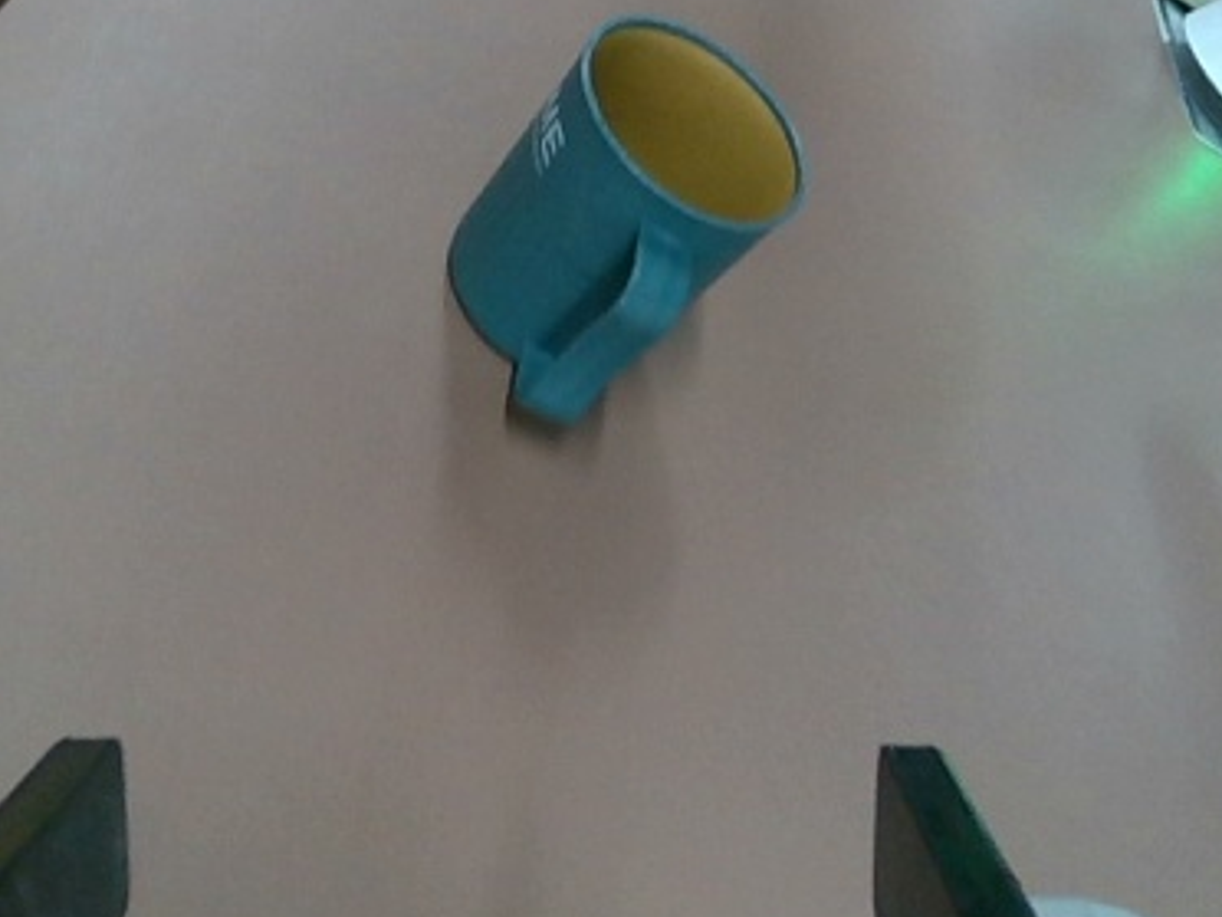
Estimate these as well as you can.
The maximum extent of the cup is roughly 120 millimeters.
